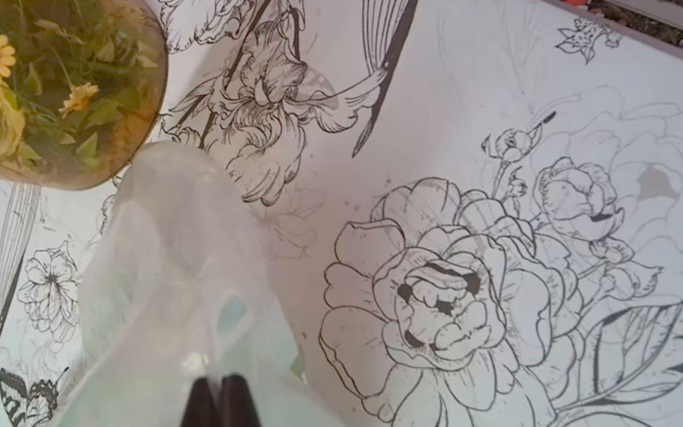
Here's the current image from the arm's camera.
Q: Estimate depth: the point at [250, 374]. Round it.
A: 0.14 m
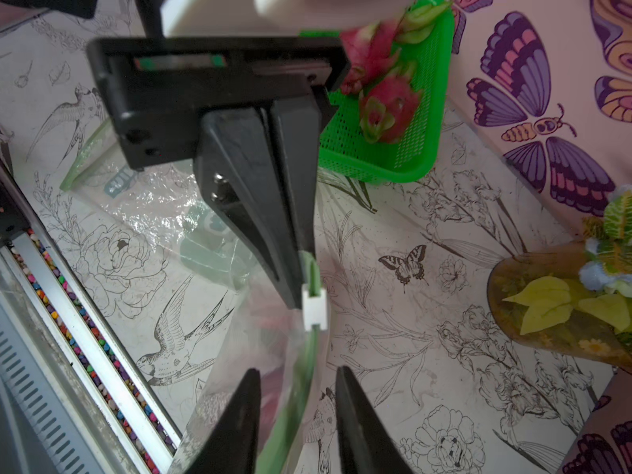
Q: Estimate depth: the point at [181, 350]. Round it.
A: 0.38 m
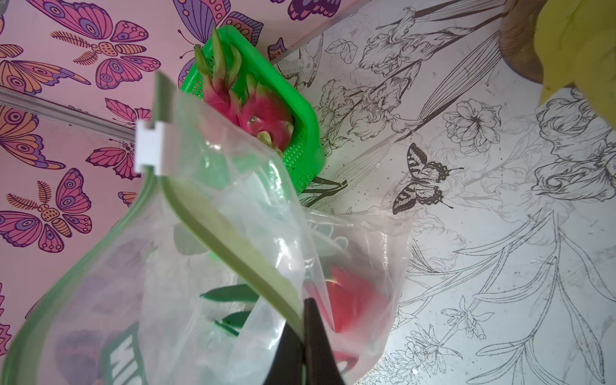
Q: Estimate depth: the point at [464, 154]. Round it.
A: 0.26 m
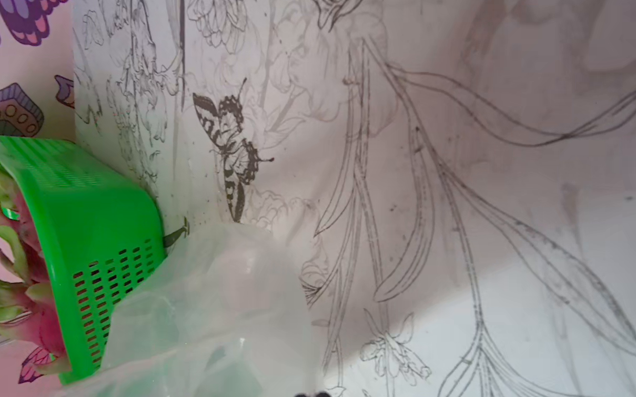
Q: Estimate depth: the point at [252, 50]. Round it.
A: 0.20 m
